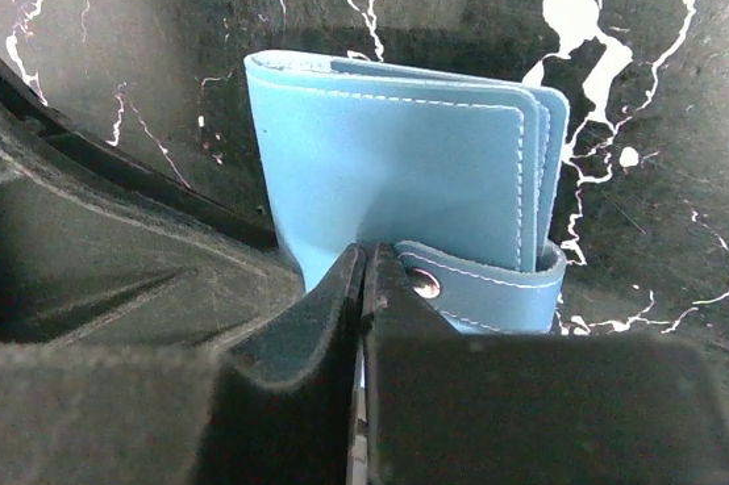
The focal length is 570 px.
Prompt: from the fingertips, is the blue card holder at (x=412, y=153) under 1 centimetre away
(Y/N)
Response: N

